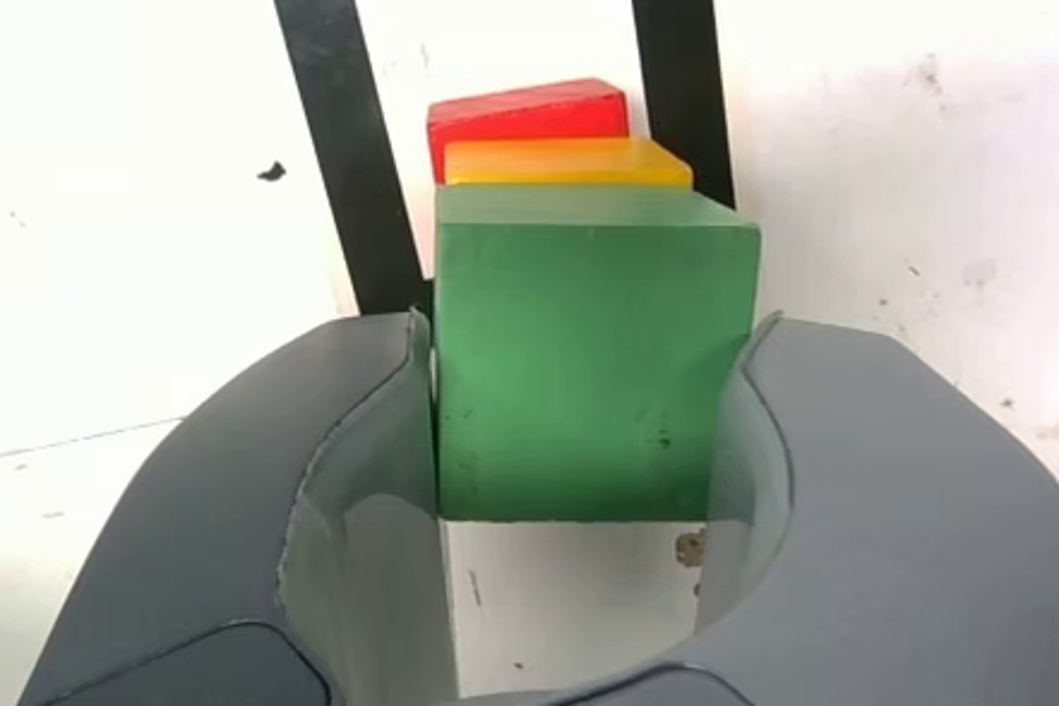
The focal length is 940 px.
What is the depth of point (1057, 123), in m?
0.223
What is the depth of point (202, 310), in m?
0.241
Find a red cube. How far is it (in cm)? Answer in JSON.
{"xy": [587, 109], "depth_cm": 18.2}
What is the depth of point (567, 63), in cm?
21.8
